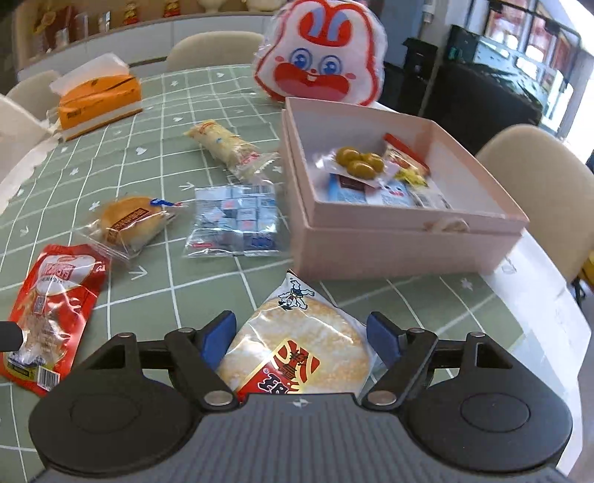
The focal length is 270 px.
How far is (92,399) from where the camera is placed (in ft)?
0.146

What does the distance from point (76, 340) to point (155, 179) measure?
18.6 centimetres

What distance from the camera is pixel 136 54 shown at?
0.850 m

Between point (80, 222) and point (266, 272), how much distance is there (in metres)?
0.193

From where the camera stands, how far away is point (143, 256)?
0.627 ft

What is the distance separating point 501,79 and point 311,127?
2096mm

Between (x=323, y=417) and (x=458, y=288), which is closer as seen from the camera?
(x=323, y=417)

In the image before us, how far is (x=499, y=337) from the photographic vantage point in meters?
0.177

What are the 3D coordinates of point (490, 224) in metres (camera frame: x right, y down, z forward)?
(0.145, -0.020, 0.176)

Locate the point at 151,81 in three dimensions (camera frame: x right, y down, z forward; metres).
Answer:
(-0.315, -0.358, 0.442)

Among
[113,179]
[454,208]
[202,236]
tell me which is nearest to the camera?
[202,236]

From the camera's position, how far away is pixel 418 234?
0.567ft

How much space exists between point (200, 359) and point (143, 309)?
114mm

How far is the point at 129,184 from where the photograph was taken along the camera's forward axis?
248 millimetres

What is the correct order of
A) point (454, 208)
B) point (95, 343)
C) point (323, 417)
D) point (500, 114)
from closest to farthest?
point (323, 417), point (95, 343), point (454, 208), point (500, 114)

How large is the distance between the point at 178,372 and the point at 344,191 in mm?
215

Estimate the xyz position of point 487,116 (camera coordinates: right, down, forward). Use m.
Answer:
(1.343, -0.969, 1.491)

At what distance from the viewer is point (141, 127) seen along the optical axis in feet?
1.133

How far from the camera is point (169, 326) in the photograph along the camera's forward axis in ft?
0.514

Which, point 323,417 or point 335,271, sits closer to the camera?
point 323,417

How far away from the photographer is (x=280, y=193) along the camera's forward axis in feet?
0.796

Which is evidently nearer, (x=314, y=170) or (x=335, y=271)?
(x=335, y=271)

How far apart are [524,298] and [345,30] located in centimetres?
43.4
